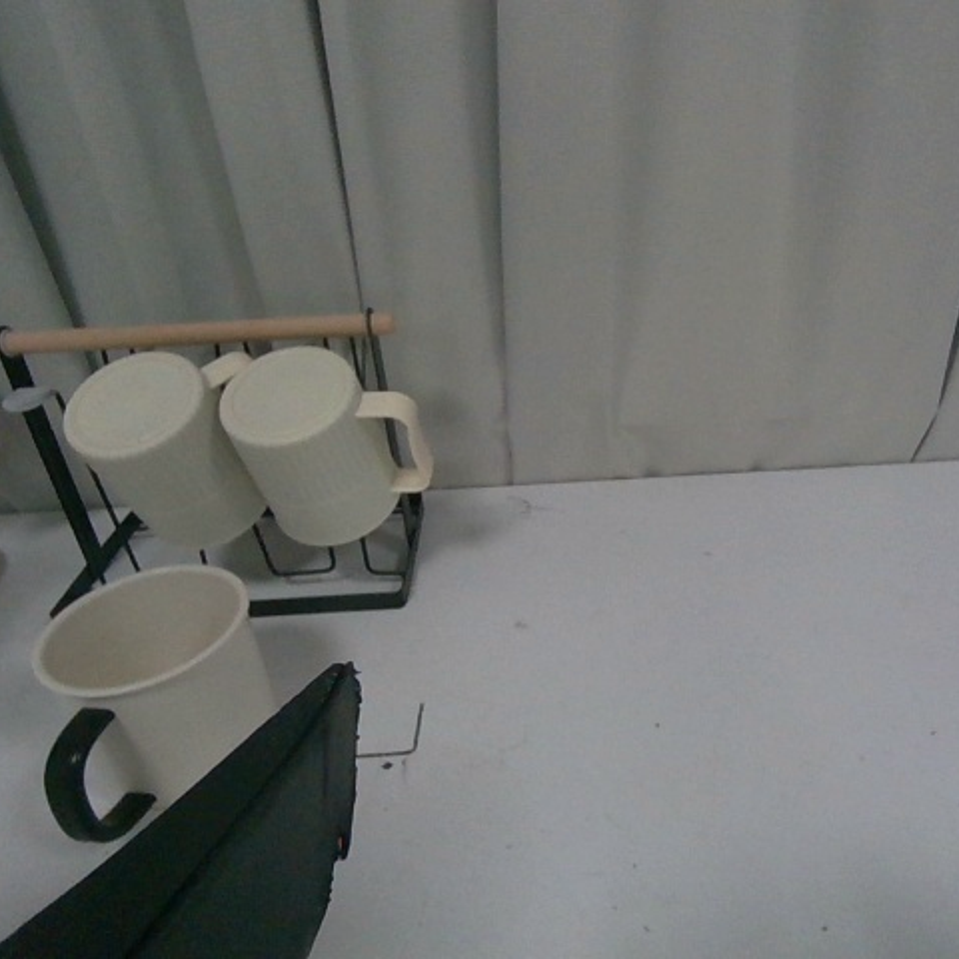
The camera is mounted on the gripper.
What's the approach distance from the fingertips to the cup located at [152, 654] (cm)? About 24.9 centimeters
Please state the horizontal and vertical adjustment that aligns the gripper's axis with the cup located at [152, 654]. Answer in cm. Left: 24.4 centimeters, then down: 22.3 centimeters
